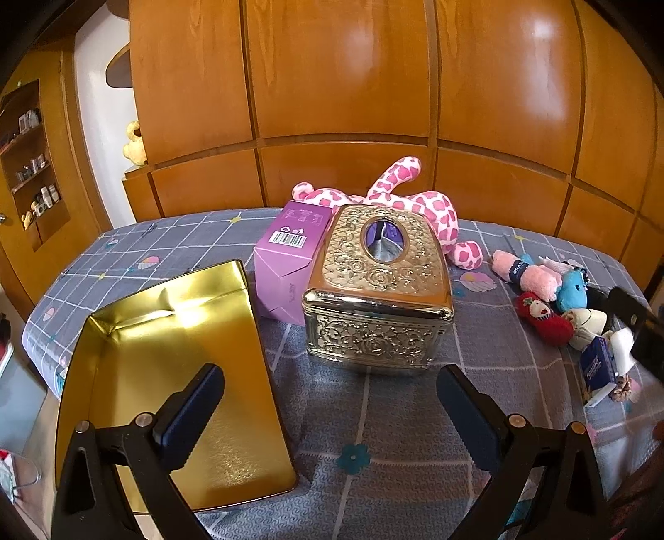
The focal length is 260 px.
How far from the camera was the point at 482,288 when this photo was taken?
32.6 centimetres

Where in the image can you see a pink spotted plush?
[415, 204]

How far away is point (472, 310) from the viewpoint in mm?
296

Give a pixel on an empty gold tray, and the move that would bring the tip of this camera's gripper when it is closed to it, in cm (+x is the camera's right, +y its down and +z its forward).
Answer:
(166, 374), offset (-18.8, 6.3, 10.9)

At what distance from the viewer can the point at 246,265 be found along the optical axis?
384 millimetres

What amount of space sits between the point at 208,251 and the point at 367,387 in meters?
0.369

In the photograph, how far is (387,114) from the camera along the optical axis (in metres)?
0.403

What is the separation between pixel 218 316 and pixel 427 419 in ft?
0.871

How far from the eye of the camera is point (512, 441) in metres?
0.051

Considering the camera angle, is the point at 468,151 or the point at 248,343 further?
the point at 468,151

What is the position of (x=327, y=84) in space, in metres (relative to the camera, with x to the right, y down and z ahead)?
(-0.004, -0.401, 0.379)

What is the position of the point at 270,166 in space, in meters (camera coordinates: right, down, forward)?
(-0.133, -0.278, 0.520)

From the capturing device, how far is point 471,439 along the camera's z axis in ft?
0.221

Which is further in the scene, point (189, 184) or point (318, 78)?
point (189, 184)

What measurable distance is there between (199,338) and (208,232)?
302 mm

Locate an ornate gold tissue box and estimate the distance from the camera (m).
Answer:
[380, 287], 0.183 m

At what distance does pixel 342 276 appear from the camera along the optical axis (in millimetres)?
190

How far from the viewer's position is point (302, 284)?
25.0cm

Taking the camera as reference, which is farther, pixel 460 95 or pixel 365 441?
pixel 460 95

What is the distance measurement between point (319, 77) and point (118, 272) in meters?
0.596

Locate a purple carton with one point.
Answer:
(291, 258)
